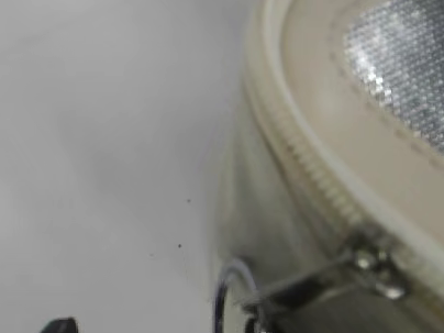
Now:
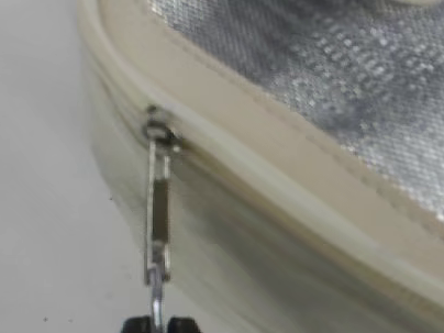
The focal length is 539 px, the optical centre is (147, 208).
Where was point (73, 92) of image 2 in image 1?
[140, 116]
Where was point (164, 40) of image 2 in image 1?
[370, 117]
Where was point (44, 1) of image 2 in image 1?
[115, 9]
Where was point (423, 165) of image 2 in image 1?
out of view
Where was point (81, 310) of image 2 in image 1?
out of view
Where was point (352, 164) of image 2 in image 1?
out of view
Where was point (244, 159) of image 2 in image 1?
out of view
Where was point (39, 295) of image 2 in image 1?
out of view
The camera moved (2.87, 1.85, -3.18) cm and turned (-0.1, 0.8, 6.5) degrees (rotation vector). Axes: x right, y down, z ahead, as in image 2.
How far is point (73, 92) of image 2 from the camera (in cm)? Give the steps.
Match in image 1: (140, 116)
Lens distortion: small
Corrected for the turn = (140, 116) rotated by (0.1, -0.8, -6.5) degrees = (122, 117)
Shift in x = 122 - 73 = 49 px
Pixels from centre = 122 - 147 = -25 px
Depth = (focal length · move right - pixels from centre · move ahead) / shift = (539 · 2.87 - (-25) · (-3.18)) / 49 = (1546.93 - 79.5) / 49 = 1467.43 / 49 = 29.9 cm
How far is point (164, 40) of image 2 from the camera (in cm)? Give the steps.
Match in image 1: (370, 117)
Lens distortion: small
Corrected for the turn = (370, 117) rotated by (0.1, -0.8, -6.5) degrees = (350, 92)
Shift in x = 350 - 164 = 186 px
Pixels from centre = 350 - 147 = 203 px
Depth = (focal length · move right - pixels from centre · move ahead) / shift = (539 · 2.87 - 203 · (-3.18)) / 186 = (1546.93 - (-645.54)) / 186 = 2192.47 / 186 = 11.8 cm
